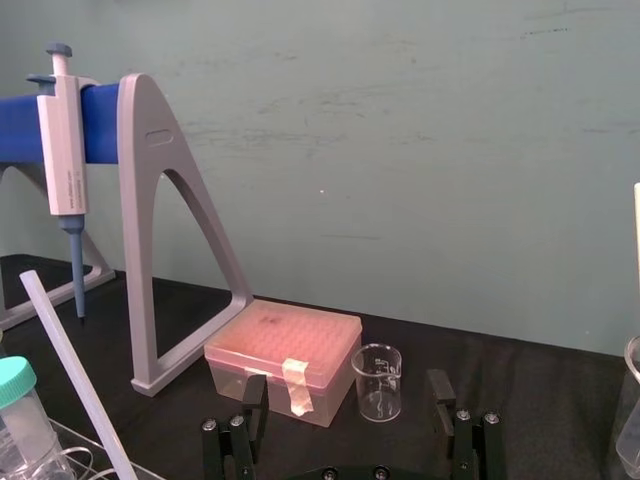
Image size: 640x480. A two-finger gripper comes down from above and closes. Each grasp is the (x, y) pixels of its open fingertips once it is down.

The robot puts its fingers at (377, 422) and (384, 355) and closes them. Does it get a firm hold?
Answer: Yes

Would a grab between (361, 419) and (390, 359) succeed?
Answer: Yes

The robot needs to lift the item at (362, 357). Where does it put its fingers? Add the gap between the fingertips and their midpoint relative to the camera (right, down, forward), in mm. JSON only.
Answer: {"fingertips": [[390, 423], [408, 362]], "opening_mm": 68, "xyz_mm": [60, 114, 309]}

